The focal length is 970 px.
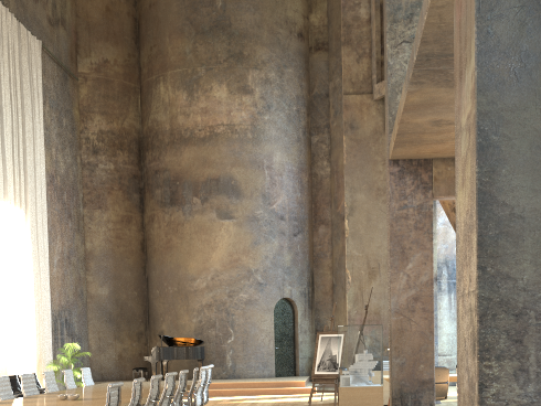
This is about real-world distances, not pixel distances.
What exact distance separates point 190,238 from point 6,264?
302 inches

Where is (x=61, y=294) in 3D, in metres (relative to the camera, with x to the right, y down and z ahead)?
(-5.44, 2.34, 25.41)

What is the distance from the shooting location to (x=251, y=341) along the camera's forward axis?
2727 cm

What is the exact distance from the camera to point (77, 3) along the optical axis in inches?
1146

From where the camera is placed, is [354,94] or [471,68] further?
[354,94]

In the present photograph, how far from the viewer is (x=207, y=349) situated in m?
27.3

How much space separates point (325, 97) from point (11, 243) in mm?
11939

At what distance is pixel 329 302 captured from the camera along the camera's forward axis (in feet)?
95.5

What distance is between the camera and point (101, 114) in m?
28.9

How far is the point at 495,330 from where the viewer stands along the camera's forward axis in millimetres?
6058

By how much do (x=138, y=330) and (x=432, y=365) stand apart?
1653 centimetres

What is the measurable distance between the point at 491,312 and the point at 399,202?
25.9 ft

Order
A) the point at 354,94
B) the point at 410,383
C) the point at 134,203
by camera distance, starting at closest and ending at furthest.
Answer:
1. the point at 410,383
2. the point at 354,94
3. the point at 134,203

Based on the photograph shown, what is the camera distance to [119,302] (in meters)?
28.4

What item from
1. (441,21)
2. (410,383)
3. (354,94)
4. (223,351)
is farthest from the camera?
(223,351)

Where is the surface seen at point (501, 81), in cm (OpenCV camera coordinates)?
(143, -73, 627)

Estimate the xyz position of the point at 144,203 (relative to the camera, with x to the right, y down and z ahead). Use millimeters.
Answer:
(-3772, 49, 29762)

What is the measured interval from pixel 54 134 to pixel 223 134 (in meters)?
4.70

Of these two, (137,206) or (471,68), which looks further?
(137,206)

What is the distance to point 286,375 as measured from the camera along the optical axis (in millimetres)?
27829

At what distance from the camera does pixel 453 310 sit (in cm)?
2699

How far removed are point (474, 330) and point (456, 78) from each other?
6.53 feet

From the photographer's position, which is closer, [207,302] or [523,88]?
[523,88]
